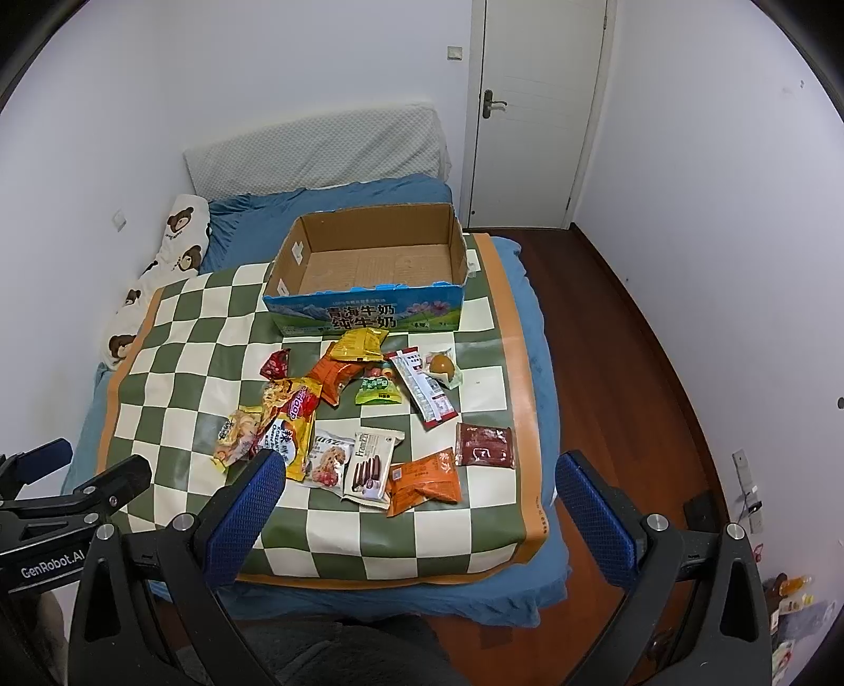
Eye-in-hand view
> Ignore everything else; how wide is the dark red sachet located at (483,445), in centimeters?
~6.1 cm
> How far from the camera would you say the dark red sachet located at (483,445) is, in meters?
~0.472 m
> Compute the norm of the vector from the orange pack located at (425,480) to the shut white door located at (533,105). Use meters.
~2.097 m
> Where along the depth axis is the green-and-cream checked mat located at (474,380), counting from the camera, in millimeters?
~528 mm
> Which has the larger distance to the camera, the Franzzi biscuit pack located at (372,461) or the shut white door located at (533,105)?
the shut white door
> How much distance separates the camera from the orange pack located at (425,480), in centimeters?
~42.5 cm
